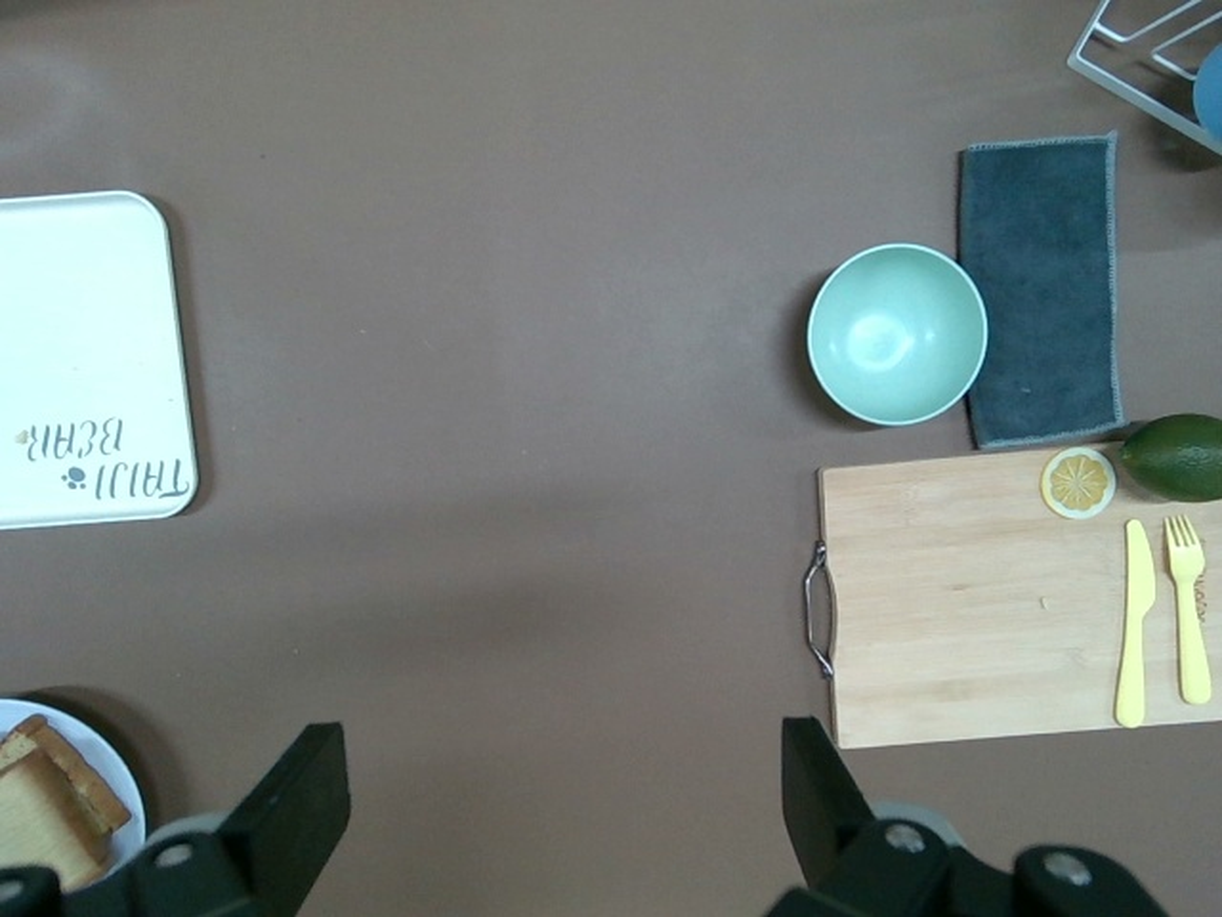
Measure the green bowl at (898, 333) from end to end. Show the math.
True span ≈ 13.5 cm
Edges: (897, 243), (897, 425)
Apparent span = 425 − 243 = 182 px
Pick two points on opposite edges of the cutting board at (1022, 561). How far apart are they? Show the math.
True span ≈ 23.7 cm
Edges: (1015, 450), (1035, 732)
Apparent span = √((1035 − 1015)² + (732 − 450)²) = 283 px
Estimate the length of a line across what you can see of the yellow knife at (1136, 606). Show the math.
True span ≈ 16.7 cm
Edges: (1130, 727), (1141, 526)
Apparent span = √((1141 − 1130)² + (727 − 526)²) = 201 px
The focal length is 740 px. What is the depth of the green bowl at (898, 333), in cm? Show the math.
Distance from the camera = focal length × true span ÷ apparent span = 740 × 13.5 ÷ 182 = 54.9 cm
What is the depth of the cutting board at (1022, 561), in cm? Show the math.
Distance from the camera = focal length × true span ÷ apparent span = 740 × 23.7 ÷ 283 = 62.0 cm
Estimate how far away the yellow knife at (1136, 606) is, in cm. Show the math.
Distance from the camera = focal length × true span ÷ apparent span = 740 × 16.7 ÷ 201 = 61.5 cm
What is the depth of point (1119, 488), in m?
0.590
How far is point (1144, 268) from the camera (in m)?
0.587
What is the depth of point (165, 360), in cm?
60.7
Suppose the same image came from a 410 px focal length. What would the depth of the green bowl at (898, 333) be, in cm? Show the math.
Distance from the camera = focal length × true span ÷ apparent span = 410 × 13.5 ÷ 182 = 30.4 cm
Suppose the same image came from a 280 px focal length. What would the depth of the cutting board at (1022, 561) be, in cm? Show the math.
Distance from the camera = focal length × true span ÷ apparent span = 280 × 23.7 ÷ 283 = 23.4 cm
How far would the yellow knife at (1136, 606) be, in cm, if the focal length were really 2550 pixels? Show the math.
Distance from the camera = focal length × true span ÷ apparent span = 2550 × 16.7 ÷ 201 = 211.9 cm
